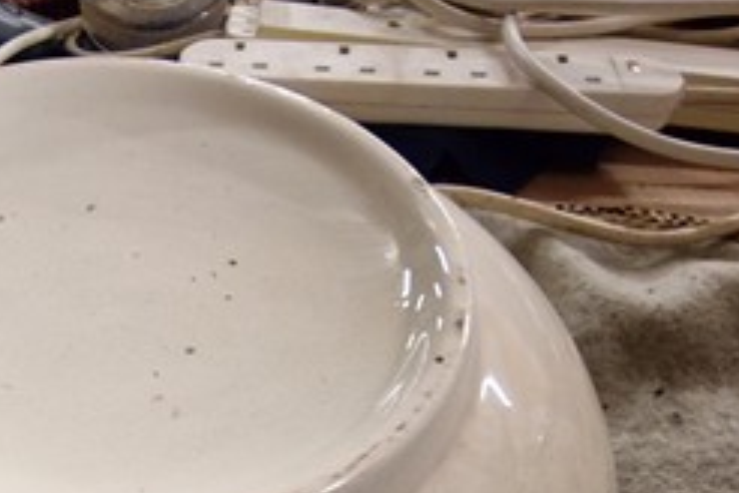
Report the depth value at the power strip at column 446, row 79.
112.8 centimetres
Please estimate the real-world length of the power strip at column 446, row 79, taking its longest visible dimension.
26.8 centimetres
